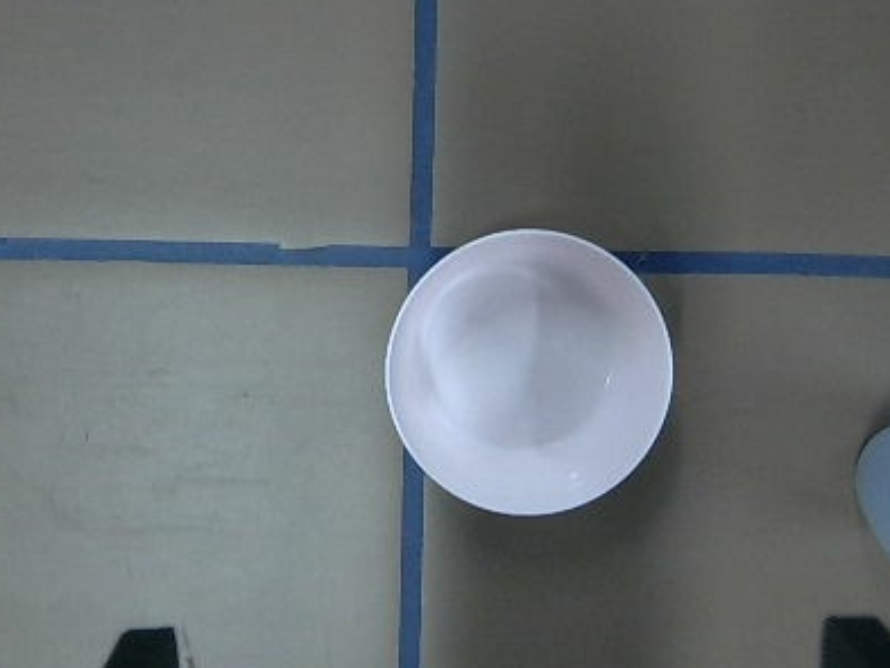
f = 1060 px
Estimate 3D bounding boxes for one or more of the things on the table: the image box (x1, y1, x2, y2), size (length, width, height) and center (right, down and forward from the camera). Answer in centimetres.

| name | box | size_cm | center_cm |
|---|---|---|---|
| white bowl | [385, 229, 673, 516] | [11.7, 11.7, 4.0] | [3.4, 1.4, 46.7] |

